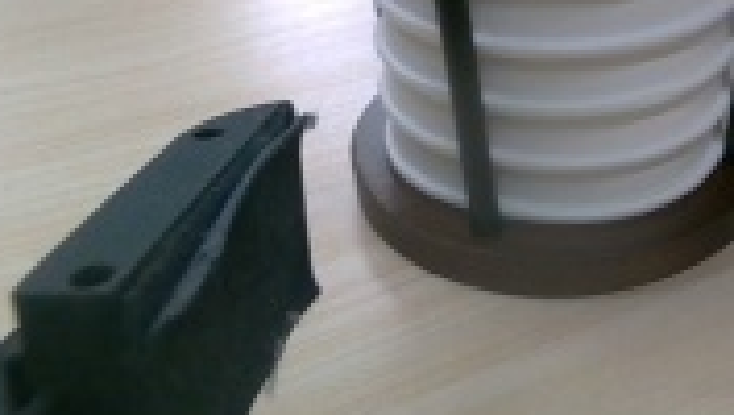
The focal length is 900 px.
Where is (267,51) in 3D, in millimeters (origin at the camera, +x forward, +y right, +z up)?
(316, -33, 54)

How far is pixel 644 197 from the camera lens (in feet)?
0.638

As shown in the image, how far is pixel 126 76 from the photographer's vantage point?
1.018 ft

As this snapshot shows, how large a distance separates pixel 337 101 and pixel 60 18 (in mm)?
132

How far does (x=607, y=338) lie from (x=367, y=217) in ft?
0.227

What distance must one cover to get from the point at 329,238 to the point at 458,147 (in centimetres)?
4.8

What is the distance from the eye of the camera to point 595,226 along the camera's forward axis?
196 mm

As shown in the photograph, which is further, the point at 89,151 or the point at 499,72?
the point at 89,151

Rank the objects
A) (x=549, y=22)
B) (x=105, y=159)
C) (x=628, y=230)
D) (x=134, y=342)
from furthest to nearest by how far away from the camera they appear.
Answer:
1. (x=105, y=159)
2. (x=628, y=230)
3. (x=549, y=22)
4. (x=134, y=342)

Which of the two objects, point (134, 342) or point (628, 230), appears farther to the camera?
point (628, 230)

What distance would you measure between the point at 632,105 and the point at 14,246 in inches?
5.99

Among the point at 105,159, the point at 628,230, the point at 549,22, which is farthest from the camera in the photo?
the point at 105,159

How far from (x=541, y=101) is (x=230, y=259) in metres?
0.110

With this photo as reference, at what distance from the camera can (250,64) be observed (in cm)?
30.9

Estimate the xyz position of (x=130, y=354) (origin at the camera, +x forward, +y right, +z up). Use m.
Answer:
(0.072, -0.017, -0.010)

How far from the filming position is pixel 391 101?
0.215 meters

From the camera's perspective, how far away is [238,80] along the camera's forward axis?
0.980 feet

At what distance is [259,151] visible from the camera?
0.307 feet

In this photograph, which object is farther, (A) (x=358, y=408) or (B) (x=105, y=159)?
(B) (x=105, y=159)

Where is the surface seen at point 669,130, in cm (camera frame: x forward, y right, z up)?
(18.7, 6.5, 1.6)

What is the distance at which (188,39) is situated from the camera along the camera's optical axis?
13.01 inches

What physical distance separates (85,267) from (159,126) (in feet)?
0.695

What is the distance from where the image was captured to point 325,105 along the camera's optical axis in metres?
0.281
